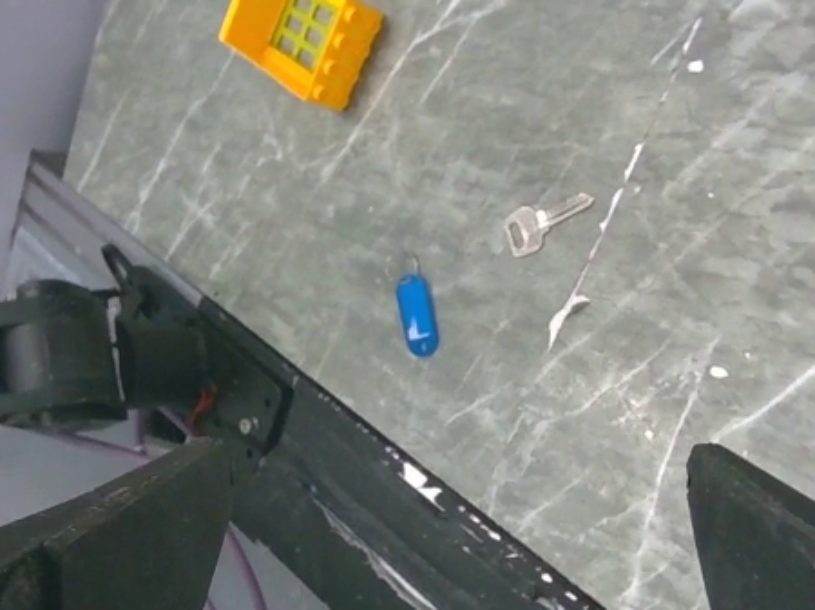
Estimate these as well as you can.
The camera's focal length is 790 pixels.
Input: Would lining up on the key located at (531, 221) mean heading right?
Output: yes
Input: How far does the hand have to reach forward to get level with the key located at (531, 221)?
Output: ~24.1 cm
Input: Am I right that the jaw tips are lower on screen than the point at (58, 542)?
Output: no
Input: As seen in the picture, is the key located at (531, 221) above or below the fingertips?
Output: above
